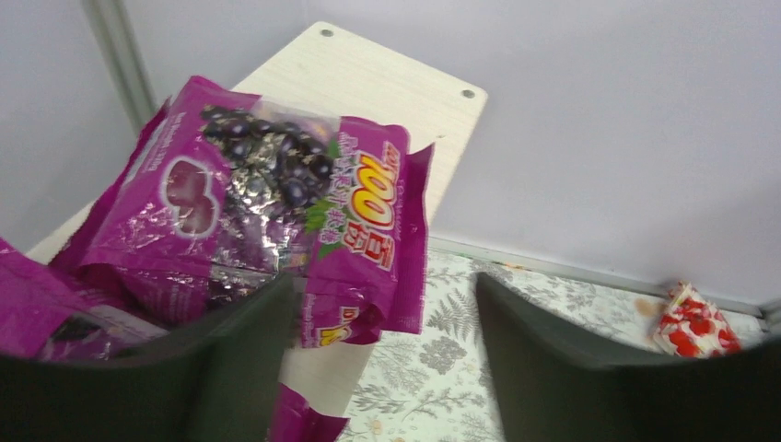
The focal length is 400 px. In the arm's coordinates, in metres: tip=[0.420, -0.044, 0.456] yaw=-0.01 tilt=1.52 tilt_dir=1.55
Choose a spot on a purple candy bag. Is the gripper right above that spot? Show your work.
Purple candy bag: pixel (267, 212)
Spot straight below the gripper: (349, 357)
Offset right in the picture ≈ -0.051 m
Offset up in the picture ≈ 0.043 m
Picture right, in the arm's axes = (cos(yaw), sin(yaw)) = (cos(-0.01), sin(-0.01)) = (1.000, -0.010)
Picture up, in the arm's axes = (-sin(yaw), cos(yaw)) = (0.010, 1.000)
Move = offset right × picture right + offset up × picture up = -0.051 × (1.000, -0.010) + 0.043 × (0.010, 1.000) = (-0.051, 0.044) m
Goal = tip + move = (0.420, -0.044) + (-0.051, 0.044) = (0.369, 0.000) m
Length of the move = √((-0.051)² + 0.044²) = 0.067 m
Lined up (within 0.02 m)? 0.067 ≥ 0.02, so no
